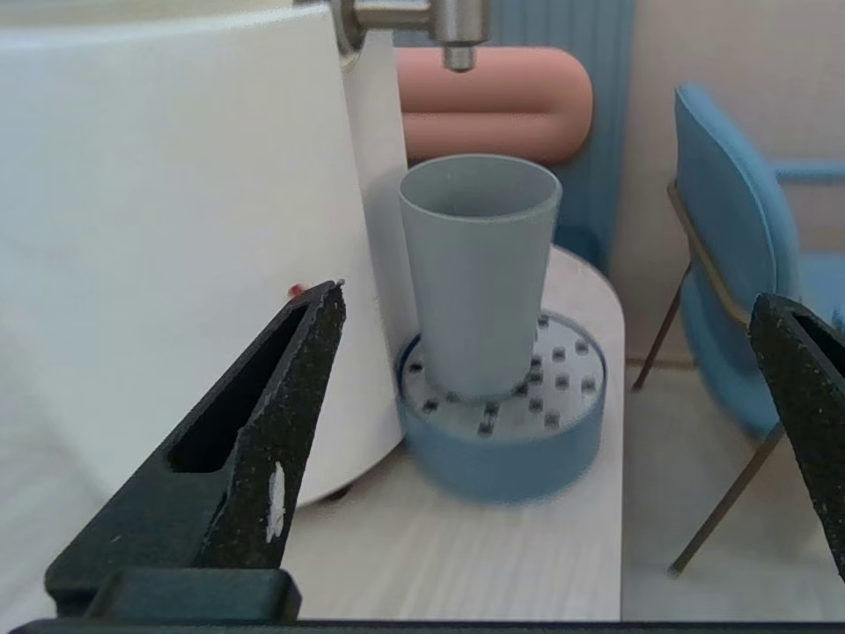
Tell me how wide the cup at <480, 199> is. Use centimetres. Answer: 6.8
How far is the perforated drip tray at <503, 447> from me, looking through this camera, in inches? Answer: 11.8
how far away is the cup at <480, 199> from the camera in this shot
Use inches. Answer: 12.6
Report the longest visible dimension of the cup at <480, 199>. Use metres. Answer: 0.134
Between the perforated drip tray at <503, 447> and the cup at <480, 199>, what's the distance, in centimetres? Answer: 13.6
